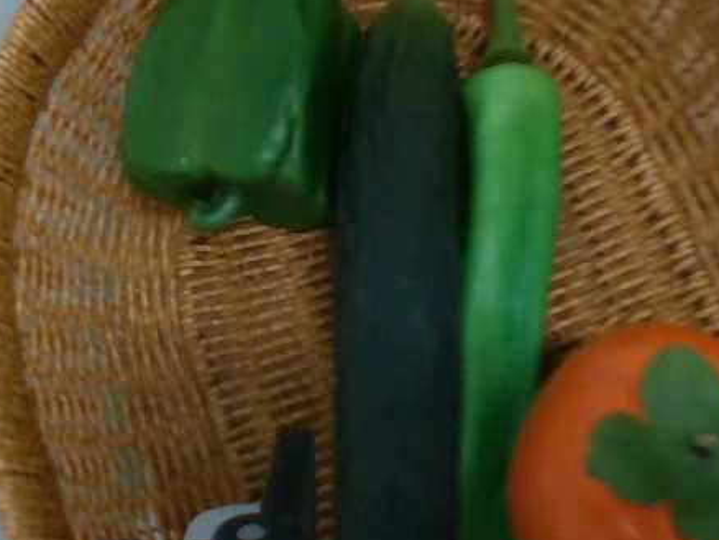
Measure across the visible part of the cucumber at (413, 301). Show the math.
Actual span ≈ 3.4 cm
Endpoints: (338, 301), (460, 301)
Apparent span = 460 − 338 = 122 px
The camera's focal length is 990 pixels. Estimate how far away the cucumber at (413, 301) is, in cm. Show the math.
Distance from the camera = focal length × actual span / apparent span = 990 × 3.4 / 122 = 27.6 cm
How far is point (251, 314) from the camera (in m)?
0.343
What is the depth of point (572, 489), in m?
0.242
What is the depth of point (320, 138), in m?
0.301
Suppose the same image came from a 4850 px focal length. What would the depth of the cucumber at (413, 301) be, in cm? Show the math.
Distance from the camera = focal length × actual span / apparent span = 4850 × 3.4 / 122 = 135.2 cm
